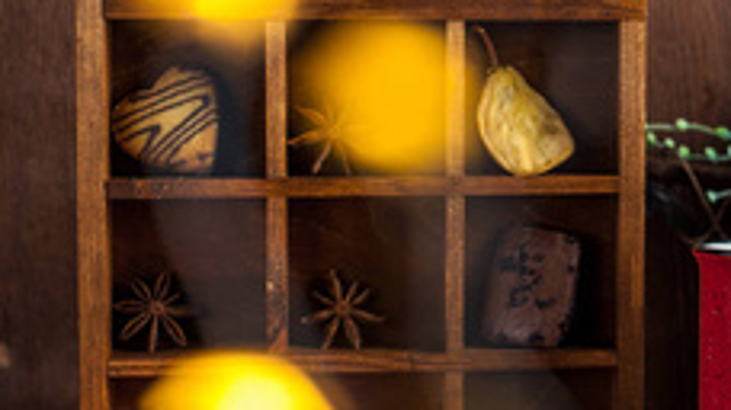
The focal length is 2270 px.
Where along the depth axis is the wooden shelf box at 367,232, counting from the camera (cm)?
101.4 centimeters
